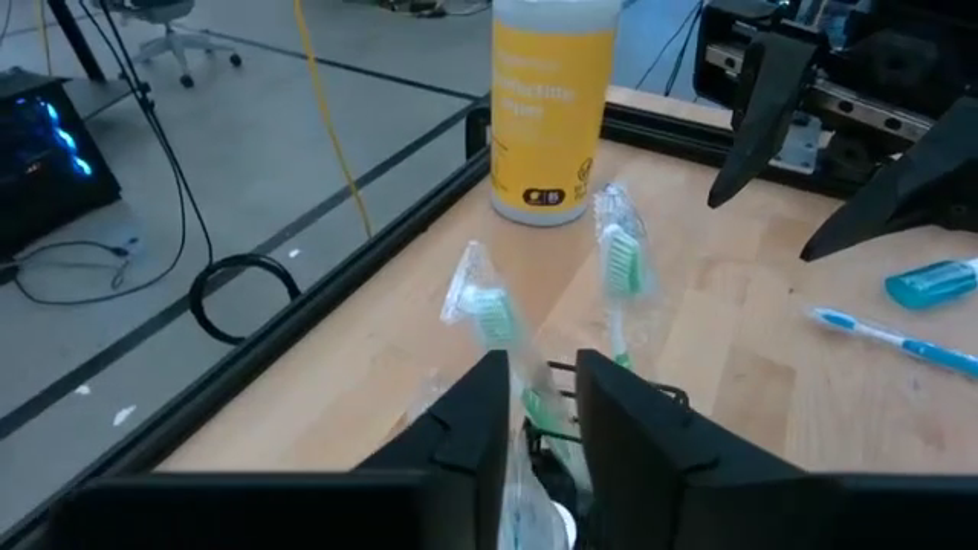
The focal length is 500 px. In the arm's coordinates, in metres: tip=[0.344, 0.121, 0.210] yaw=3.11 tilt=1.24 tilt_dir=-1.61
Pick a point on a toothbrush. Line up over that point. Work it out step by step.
Toothbrush: at (935, 353)
Where the gripper would land: below the image
Offset right in the image ≈ 0.333 m
Offset up in the image ≈ 0.185 m
Image right, in the arm's axes = (cos(yaw), sin(yaw)) = (cos(3.11), sin(3.11)) = (-1.000, 0.032)
Image up, in the arm's axes = (-sin(yaw), cos(yaw)) = (-0.032, -1.000)
Move = offset right * image right + offset up * image up = 0.333 * (-1.000, 0.032) + 0.185 * (-0.032, -1.000) = (-0.339, -0.174) m
Goal = tip + move = (0.344, 0.121) + (-0.339, -0.174) = (0.005, -0.053) m
Distance to move = sqrt((-0.339)^2 + (-0.174)^2) = 0.381 m
Already lined up (within 0.02 m)? 0.381 >= 0.02, so no
